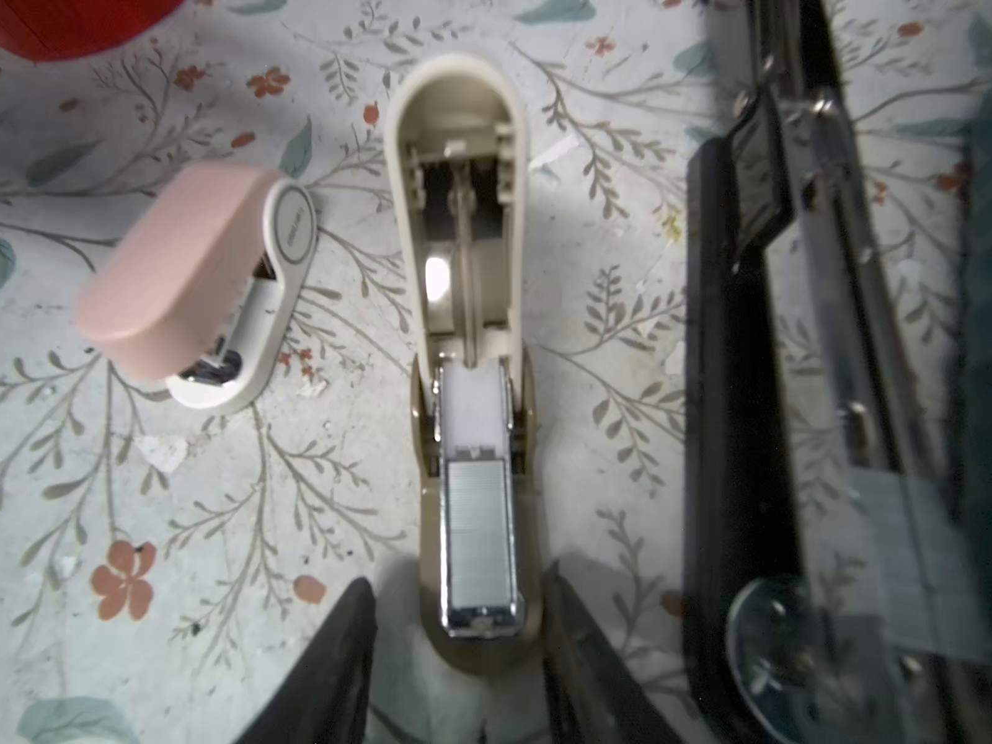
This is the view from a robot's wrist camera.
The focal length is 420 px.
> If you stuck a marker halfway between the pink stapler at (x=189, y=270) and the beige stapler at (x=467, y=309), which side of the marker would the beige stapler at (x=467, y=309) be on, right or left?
right
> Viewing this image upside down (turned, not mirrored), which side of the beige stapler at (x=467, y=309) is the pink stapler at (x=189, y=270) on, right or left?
right
